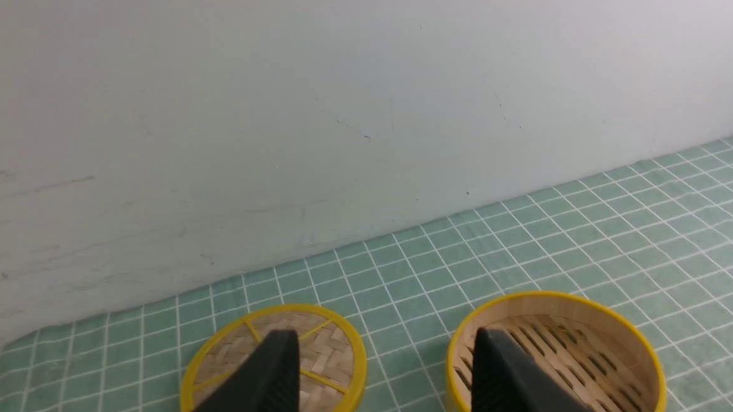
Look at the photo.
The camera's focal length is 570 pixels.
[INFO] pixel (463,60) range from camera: 0.763 meters
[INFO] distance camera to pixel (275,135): 0.730 meters
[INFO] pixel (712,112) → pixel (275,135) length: 0.781 meters
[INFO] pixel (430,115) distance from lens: 0.798 meters
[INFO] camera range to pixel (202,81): 0.656 meters
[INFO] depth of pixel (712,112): 1.010 meters
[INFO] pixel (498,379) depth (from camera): 0.104 meters
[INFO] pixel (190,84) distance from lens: 0.654 meters
